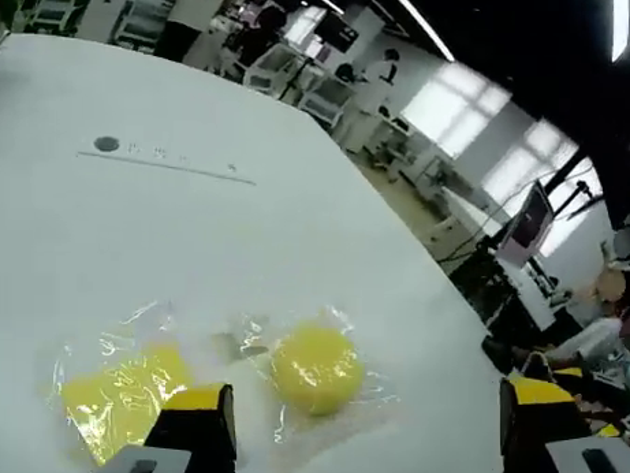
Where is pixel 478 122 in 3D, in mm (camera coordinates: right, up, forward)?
(2768, 2067, 4198)

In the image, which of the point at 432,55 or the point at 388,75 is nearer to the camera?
the point at 388,75

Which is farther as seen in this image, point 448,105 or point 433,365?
point 448,105

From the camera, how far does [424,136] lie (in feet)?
15.28

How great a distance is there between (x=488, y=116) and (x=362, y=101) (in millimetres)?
2656

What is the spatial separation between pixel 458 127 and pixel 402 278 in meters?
5.01

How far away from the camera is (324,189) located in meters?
0.60

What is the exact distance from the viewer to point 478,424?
11.66 inches

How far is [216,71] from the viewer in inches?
92.00

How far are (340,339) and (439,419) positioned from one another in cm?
17.8

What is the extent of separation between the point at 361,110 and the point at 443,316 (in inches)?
126.18

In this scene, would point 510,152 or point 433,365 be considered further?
point 510,152

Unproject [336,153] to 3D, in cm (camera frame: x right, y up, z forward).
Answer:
(6.1, 25.1, 85.6)

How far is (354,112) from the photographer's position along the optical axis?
321.4 centimetres

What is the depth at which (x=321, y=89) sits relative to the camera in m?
2.75

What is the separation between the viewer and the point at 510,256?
685 millimetres

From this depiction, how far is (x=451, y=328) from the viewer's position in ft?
1.51

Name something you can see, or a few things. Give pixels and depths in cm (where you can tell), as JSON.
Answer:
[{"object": "round block", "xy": [317, 367], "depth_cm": 21.9}, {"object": "square block", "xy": [123, 391]}]
